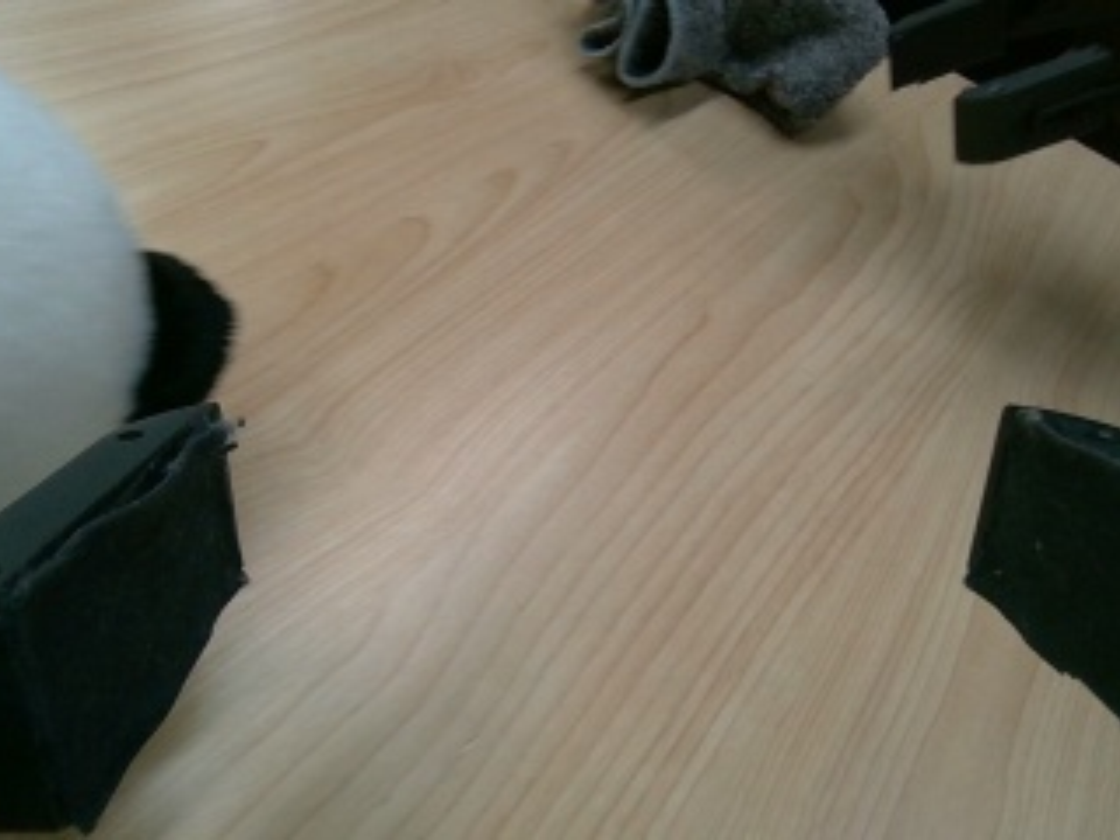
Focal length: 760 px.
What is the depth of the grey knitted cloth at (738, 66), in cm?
35.2
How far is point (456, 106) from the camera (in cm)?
31.3
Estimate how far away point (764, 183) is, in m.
0.334
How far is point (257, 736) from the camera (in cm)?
15.4
